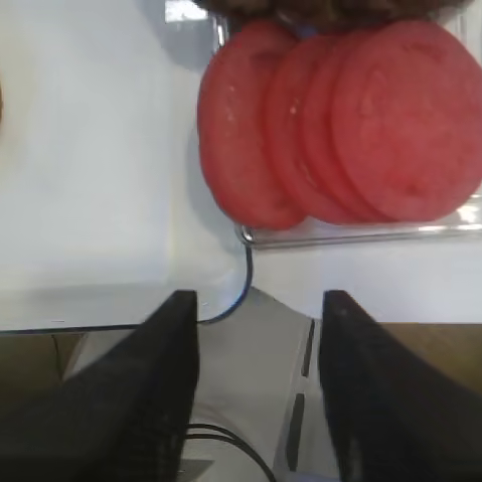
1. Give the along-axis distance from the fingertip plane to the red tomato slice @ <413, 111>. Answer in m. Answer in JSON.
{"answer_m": 0.099}
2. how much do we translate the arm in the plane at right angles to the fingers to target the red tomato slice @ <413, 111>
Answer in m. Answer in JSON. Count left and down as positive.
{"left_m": -0.063, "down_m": -0.038}
